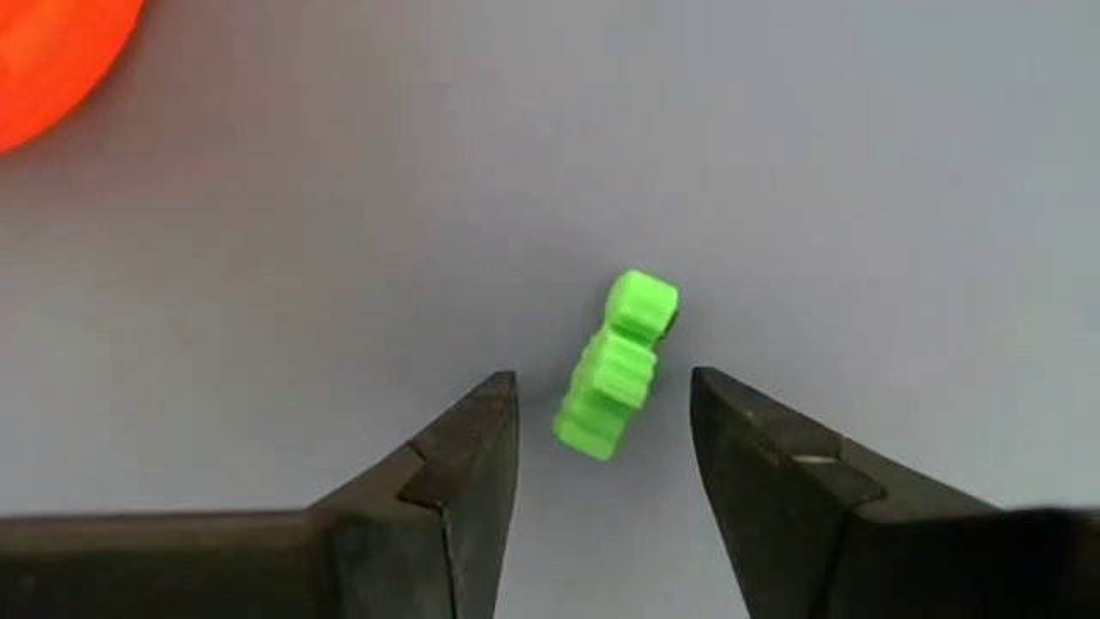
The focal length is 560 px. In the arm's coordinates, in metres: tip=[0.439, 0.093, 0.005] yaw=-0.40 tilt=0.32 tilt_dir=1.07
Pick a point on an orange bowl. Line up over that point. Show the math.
Orange bowl: at (62, 35)
Where the gripper would land: (600, 401)
Gap right in the image ≈ -0.084 m
Gap up in the image ≈ 0.061 m
Image right, in the arm's axes = (cos(yaw), sin(yaw)) = (cos(-0.40), sin(-0.40)) = (0.921, -0.389)
Image up, in the arm's axes = (-sin(yaw), cos(yaw)) = (0.389, 0.921)
Move = gap right × image right + gap up × image up = -0.084 × (0.921, -0.389) + 0.061 × (0.389, 0.921) = (-0.054, 0.089) m
New position = tip + move = (0.439, 0.093) + (-0.054, 0.089) = (0.385, 0.182) m
Distance to move = √((-0.054)² + 0.089²) = 0.104 m
Lined up before the move (within 0.02 m)? 0.104 ≥ 0.02, so no
